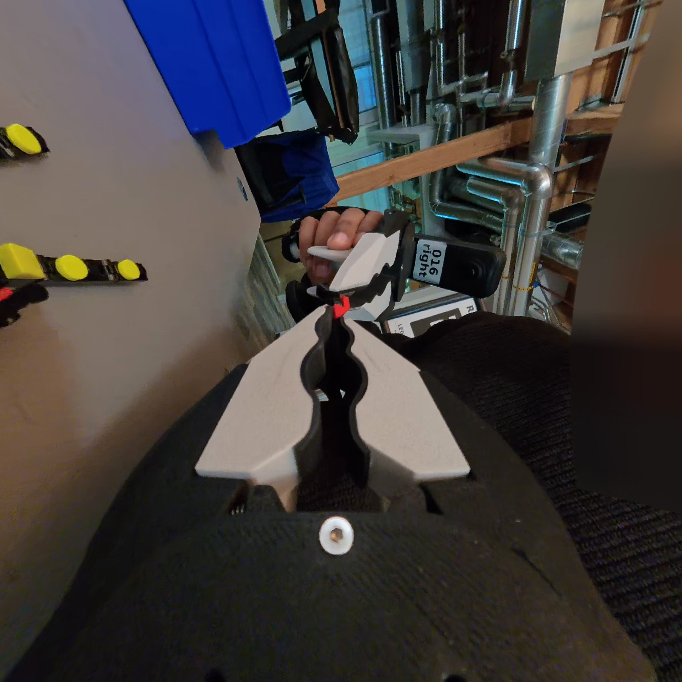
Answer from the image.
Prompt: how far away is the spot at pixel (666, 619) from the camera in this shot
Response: about 13.3 cm

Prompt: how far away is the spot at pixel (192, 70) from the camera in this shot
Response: about 24.7 cm

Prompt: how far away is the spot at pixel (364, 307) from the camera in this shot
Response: about 18.6 cm

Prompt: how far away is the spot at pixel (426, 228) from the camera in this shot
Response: about 430.0 cm

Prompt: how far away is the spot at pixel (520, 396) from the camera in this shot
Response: about 24.8 cm

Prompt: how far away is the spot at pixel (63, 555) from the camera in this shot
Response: about 7.6 cm

